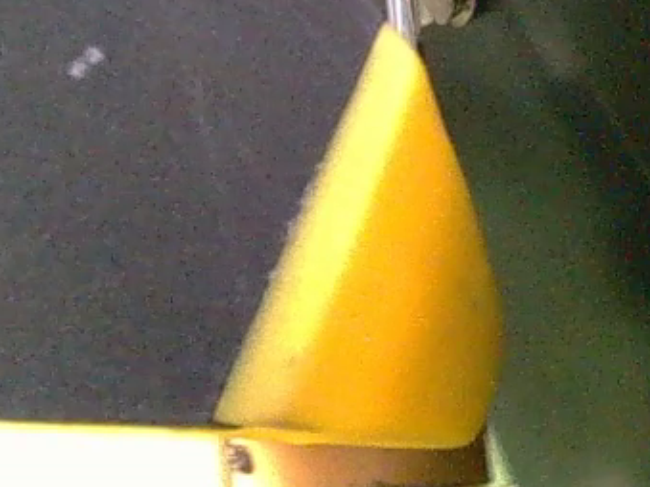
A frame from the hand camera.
est. distance point x=75, y=242 to point x=495, y=346 (inches):
2
the padlock at x=353, y=468 distance to camera (inches):
3
point x=495, y=346 vs point x=236, y=106 closest:
point x=236, y=106
point x=470, y=453 z-depth (inches):
3
depth of point x=301, y=340 (inches):
2
